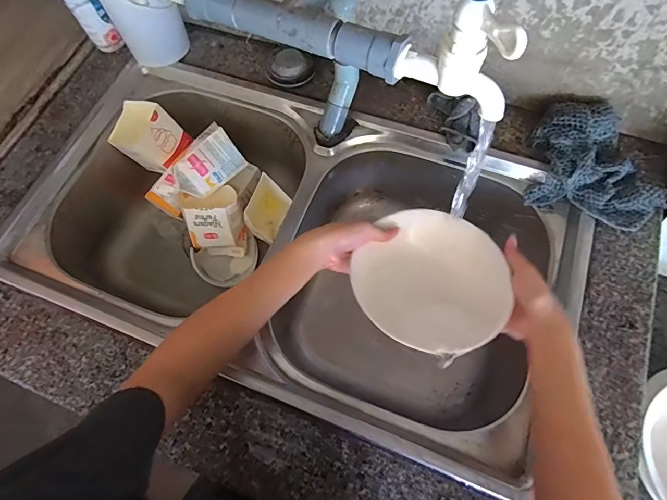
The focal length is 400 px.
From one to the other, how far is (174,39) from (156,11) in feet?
0.170

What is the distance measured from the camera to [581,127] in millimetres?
526

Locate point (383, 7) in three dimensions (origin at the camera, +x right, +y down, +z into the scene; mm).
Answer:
(67, -327, 527)

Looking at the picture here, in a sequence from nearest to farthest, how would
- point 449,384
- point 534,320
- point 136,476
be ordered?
point 136,476
point 534,320
point 449,384

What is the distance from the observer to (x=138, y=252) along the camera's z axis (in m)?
0.697

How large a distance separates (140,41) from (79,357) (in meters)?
0.476

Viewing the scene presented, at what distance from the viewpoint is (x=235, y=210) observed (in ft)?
1.971

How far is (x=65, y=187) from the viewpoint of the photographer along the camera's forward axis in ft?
1.892

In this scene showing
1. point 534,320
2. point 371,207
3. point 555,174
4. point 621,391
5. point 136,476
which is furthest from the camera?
point 371,207

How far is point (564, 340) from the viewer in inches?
15.24

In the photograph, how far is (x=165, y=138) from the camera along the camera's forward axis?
2.054 ft

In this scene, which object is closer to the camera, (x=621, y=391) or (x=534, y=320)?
(x=534, y=320)

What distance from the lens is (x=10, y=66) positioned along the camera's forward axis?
65.1 centimetres

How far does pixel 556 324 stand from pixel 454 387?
24.9cm

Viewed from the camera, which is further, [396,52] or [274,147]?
[274,147]

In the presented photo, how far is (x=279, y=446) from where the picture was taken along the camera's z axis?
43.6 cm

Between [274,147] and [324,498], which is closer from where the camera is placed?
[324,498]

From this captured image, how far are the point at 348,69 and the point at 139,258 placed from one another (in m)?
0.479

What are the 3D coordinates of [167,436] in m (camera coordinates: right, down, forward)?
(-0.183, 0.204, 0.439)

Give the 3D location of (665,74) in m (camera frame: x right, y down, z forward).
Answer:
(0.393, -0.209, 0.475)

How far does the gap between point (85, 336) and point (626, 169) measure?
70.9 cm

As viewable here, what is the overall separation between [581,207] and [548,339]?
8.80 inches

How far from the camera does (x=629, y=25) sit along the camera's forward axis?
0.444m
